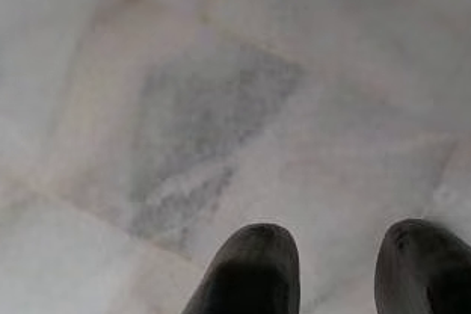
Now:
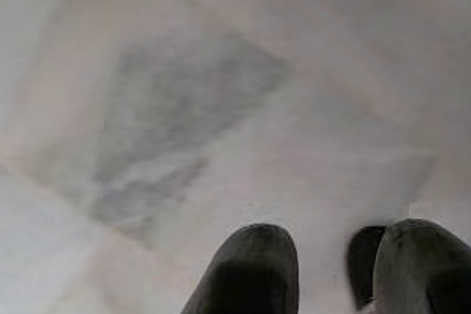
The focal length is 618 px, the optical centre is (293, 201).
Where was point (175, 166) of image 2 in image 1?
[205, 177]
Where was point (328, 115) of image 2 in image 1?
[346, 112]
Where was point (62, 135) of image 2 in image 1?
[96, 159]
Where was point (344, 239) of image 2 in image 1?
[375, 230]
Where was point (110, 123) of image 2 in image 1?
[140, 143]
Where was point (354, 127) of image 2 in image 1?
[372, 121]
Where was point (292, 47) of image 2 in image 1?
[304, 51]
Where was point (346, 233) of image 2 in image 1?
[376, 224]
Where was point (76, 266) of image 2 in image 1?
[121, 282]
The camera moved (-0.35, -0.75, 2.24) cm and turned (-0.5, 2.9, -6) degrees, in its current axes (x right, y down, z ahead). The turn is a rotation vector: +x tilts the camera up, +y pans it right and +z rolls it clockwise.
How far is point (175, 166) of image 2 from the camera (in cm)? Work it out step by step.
In image 1: (205, 177)
Lens distortion: small
Without the rotation = (205, 177) rotated by (0.5, -2.9, 6) degrees = (176, 161)
Shift in y = 161 - 166 = -5 px, too small to triangulate
Estimated depth ~ 67.7 cm
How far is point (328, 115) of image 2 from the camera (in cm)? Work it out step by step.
In image 1: (346, 112)
Lens distortion: small
Without the rotation = (346, 112) rotated by (0.5, -2.9, 6) degrees = (324, 111)
Shift in x = 324 - 328 = -4 px, too small to triangulate
Estimated depth ~ 66.0 cm
